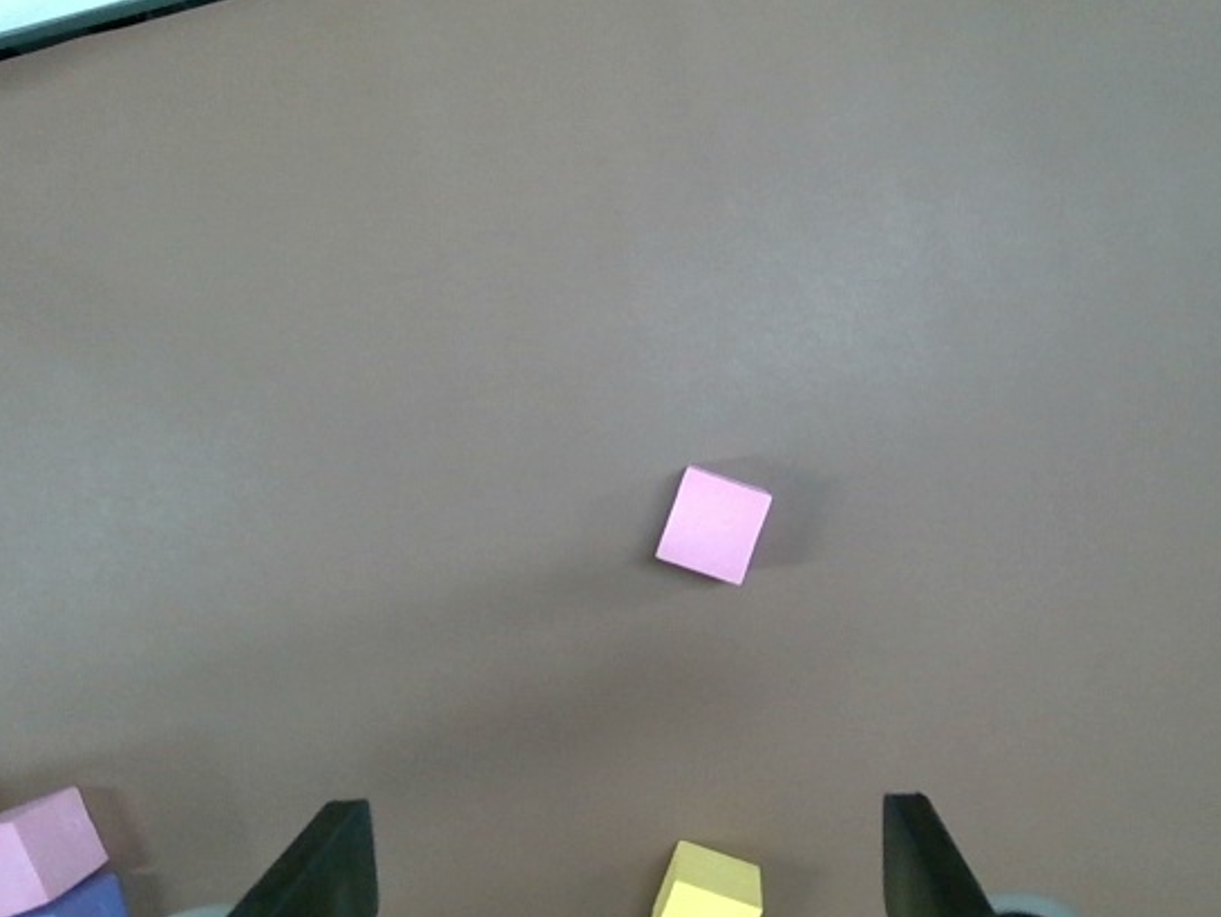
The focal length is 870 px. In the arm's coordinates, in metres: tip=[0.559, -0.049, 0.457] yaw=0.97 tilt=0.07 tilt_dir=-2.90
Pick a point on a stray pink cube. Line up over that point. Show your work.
Stray pink cube: at (716, 526)
Where the gripper would land: (695, 542)
Offset right in the image ≈ 0.013 m
Offset up in the image ≈ 0.010 m
Image right, in the arm's axes = (cos(yaw), sin(yaw)) = (cos(0.97), sin(0.97)) = (0.565, 0.825)
Image up, in the arm's axes = (-sin(yaw), cos(yaw)) = (-0.825, 0.565)
Move = offset right * image right + offset up * image up = 0.013 * (0.565, 0.825) + 0.010 * (-0.825, 0.565) = (-0.001, 0.016) m
New position = tip + move = (0.559, -0.049) + (-0.001, 0.016) = (0.558, -0.033) m
Distance to move = sqrt((-0.001)^2 + 0.016^2) = 0.016 m
Lined up to begin with (within 0.02 m)? 0.016 < 0.02, so yes
